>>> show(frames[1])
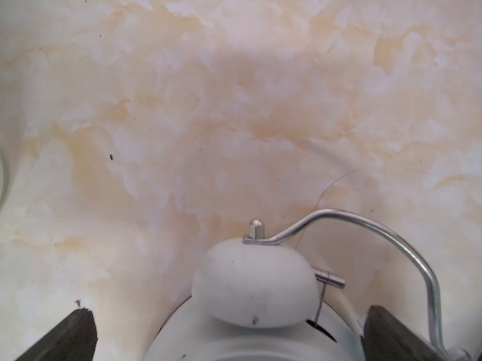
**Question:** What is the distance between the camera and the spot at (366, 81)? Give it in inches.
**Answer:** about 5.9 inches

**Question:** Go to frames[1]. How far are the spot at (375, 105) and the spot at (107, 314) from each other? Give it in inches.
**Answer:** about 6.8 inches

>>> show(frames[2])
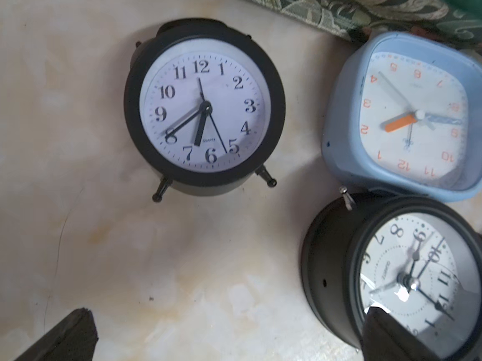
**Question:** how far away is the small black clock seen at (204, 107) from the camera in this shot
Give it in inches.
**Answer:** about 5.9 inches

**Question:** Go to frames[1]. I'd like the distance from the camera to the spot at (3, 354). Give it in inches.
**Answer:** about 5.6 inches

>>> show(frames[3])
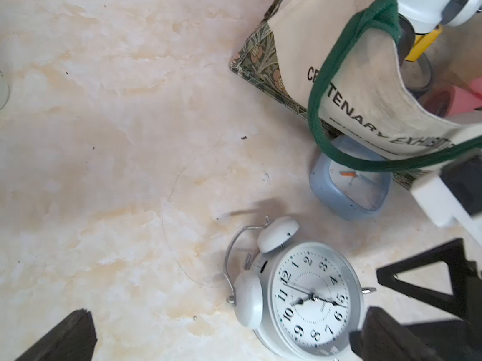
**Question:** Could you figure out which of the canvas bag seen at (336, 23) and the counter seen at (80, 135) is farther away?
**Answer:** the counter

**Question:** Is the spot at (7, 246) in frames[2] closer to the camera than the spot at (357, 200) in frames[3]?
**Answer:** yes

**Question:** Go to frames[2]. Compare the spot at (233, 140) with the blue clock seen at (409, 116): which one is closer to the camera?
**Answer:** the spot at (233, 140)

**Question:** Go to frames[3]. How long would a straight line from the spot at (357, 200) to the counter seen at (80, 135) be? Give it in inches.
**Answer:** about 13.3 inches

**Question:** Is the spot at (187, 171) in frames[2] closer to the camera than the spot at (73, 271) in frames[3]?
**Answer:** yes

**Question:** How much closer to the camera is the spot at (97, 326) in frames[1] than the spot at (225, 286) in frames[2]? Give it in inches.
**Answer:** 1.1 inches

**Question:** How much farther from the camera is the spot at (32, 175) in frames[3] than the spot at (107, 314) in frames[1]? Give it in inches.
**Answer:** 5.2 inches

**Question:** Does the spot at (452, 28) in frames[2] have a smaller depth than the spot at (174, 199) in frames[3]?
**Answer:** yes

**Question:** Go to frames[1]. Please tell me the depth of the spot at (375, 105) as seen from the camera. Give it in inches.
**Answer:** about 5.9 inches

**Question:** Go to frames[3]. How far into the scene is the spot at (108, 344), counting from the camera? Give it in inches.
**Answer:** about 10.1 inches

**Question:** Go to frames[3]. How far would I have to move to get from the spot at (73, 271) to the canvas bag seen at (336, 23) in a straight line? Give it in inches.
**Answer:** about 12.9 inches

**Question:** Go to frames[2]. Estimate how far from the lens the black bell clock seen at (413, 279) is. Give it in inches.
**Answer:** about 6.1 inches

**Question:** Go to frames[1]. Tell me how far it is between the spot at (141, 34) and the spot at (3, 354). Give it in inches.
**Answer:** about 7.0 inches

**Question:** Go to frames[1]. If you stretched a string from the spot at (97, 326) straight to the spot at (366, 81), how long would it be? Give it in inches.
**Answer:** about 7.2 inches

